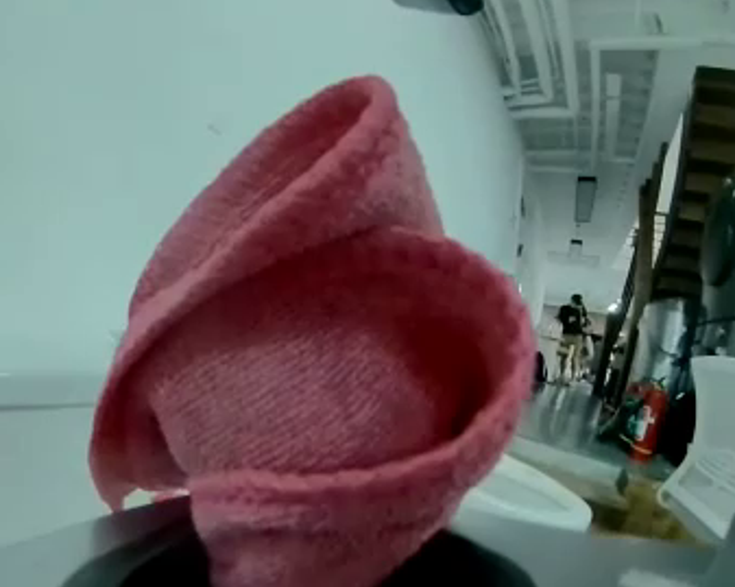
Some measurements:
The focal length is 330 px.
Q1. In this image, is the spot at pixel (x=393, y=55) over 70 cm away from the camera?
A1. Yes

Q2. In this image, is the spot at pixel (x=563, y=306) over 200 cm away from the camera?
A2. Yes

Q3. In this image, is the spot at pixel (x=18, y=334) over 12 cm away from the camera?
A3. Yes

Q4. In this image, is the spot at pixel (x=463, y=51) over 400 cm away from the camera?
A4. No

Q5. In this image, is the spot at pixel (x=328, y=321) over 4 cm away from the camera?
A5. Yes

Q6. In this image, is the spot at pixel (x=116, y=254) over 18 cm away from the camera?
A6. Yes

